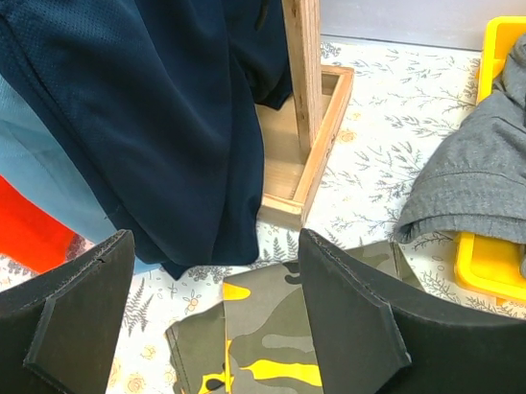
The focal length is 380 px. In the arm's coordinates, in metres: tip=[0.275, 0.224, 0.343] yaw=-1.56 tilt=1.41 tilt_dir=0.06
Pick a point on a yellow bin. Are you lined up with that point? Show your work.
Yellow bin: pixel (489, 262)
Where the gripper would land if lowered vertically: (292, 346)
Offset right in the picture ~ 0.220 m
Offset up in the picture ~ 0.083 m
Picture right, in the arm's axes = (cos(yaw), sin(yaw)) = (cos(-1.56), sin(-1.56)) = (0.011, -1.000)
Picture up, in the arm's axes = (-sin(yaw), cos(yaw)) = (1.000, 0.011)
Move = offset right * picture right + offset up * picture up = 0.220 * (0.011, -1.000) + 0.083 * (1.000, 0.011) = (0.085, -0.219) m
Target = tip + move = (0.275, 0.224) + (0.085, -0.219) = (0.360, 0.005) m
Length of the move = sqrt(0.085**2 + (-0.219)**2) = 0.235 m
Lined up (within 0.02 m)? 0.235 >= 0.02, so no
